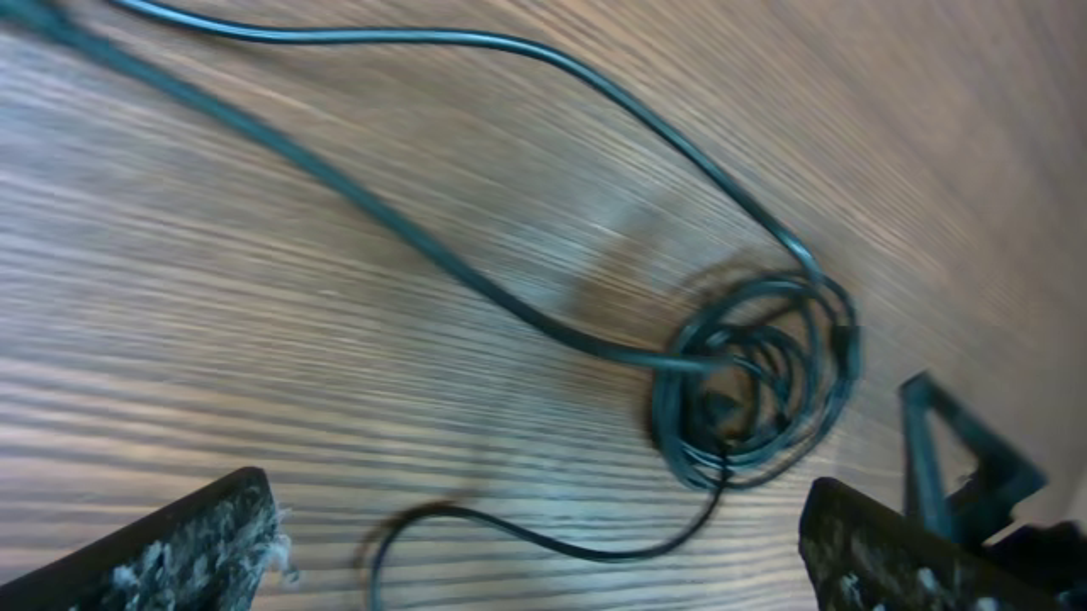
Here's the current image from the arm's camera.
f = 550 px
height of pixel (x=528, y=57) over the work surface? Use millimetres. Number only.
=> 0
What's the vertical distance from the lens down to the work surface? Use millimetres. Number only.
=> 154
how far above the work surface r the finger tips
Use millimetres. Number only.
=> 84
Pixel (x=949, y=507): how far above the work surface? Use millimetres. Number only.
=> 66
